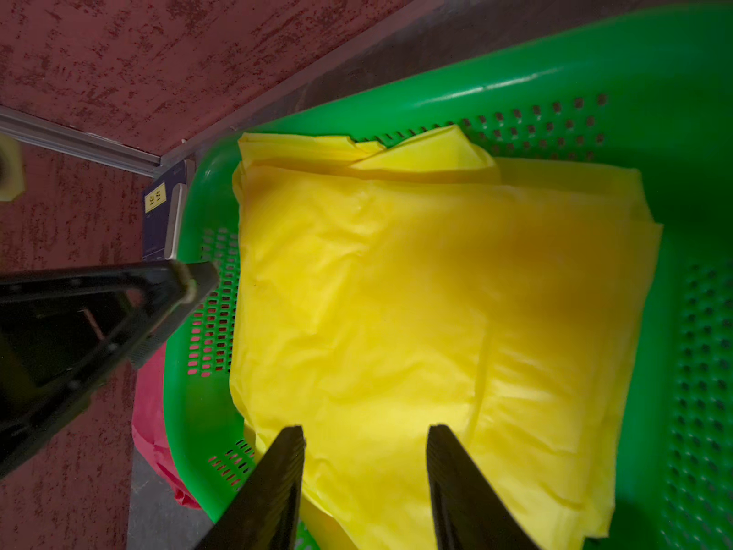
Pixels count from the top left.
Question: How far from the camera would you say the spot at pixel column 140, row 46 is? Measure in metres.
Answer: 0.349

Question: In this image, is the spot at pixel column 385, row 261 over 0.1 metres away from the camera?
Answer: yep

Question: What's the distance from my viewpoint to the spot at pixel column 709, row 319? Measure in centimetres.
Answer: 13.1

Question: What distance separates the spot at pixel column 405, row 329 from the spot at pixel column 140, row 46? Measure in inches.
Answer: 17.2

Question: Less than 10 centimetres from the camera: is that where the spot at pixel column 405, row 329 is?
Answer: nope

